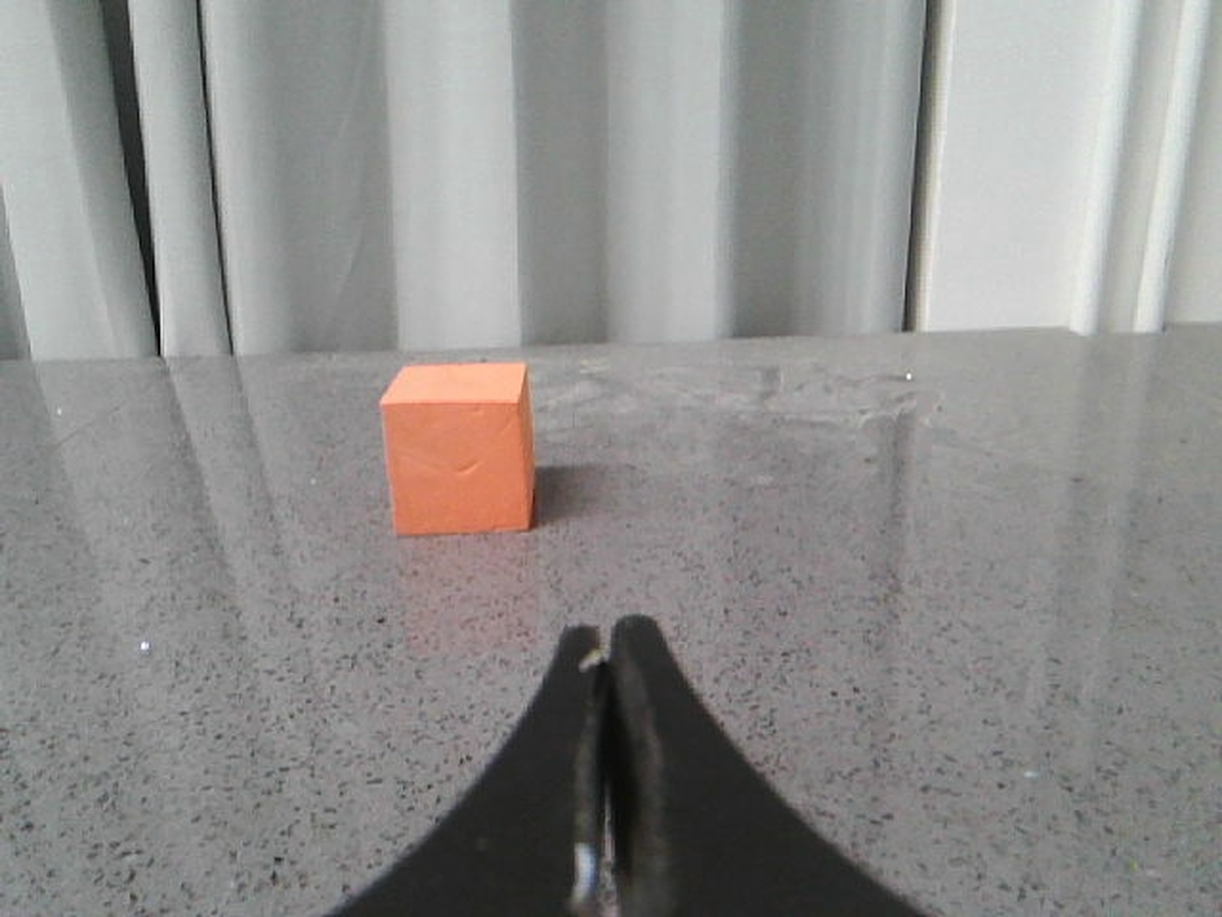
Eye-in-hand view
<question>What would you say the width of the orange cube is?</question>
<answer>roughly 62 mm</answer>
